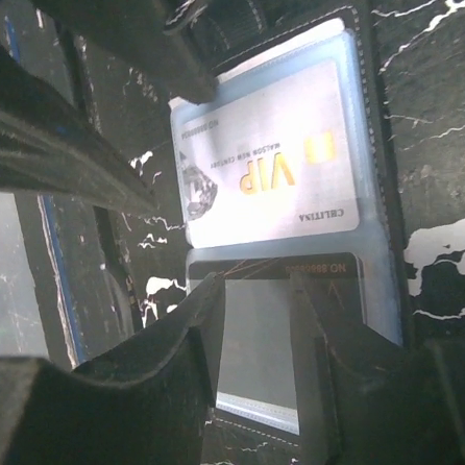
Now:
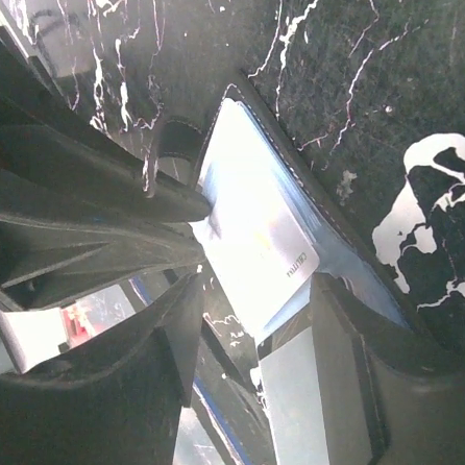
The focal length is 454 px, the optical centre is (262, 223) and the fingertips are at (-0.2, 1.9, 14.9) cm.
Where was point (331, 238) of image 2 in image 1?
[371, 212]
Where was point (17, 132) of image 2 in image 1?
out of view
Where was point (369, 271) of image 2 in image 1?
[389, 261]
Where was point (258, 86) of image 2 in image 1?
[378, 27]
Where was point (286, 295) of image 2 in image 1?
[279, 233]
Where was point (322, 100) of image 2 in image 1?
[452, 89]
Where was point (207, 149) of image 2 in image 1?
[267, 51]
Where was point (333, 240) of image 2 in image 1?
[371, 215]
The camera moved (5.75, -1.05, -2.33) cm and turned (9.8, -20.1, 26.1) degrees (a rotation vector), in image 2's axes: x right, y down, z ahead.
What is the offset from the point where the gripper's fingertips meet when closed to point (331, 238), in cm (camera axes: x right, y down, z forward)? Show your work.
Match in image 1: (371, 212)
Lens distortion: small
With the camera's turn undone = (371, 212) rotated by (-9.8, 20.1, -26.1) degrees = (557, 198)
Parallax in x = 557 - 331 = 226 px
Pixels from centre = 557 - 262 = 295 px
Depth = (focal length * move right - pixels from centre * move ahead) / parallax = (454 * 5.75 - 295 * (-2.33)) / 226 = (2610.5 - (-687.35)) / 226 = 3297.85 / 226 = 14.6 cm
Right of the camera = (x - centre x) * depth / focal length = (331 - 262) * 14.6 / 454 = 2.2 cm
Down from the camera = (y - centre y) * depth / focal length = (238 - 223) * 14.6 / 454 = 0.5 cm
Offset = (right, down, depth) - fingertips = (2.2, 0.5, 14.6) - (-0.2, 1.9, 14.9) = (2.4, -1.4, -0.3) cm
If I closed now, would that point be between the fingertips? maybe
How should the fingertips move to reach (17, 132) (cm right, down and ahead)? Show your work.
Match in image 1: out of view, so can't triangulate
Estimated depth: about 15.9 cm
Right of the camera = (x - centre x) * depth / focal length = (17 - 262) * 15.9 / 454 = -8.6 cm
Down from the camera = (y - centre y) * depth / focal length = (132 - 223) * 15.9 / 454 = -3.2 cm
Offset = (right, down, depth) - fingertips = (-8.6, -3.2, 15.9) - (-0.2, 1.9, 14.9) = (-8.4, -5.1, 1.0) cm
If I closed now, would that point be between the fingertips? no
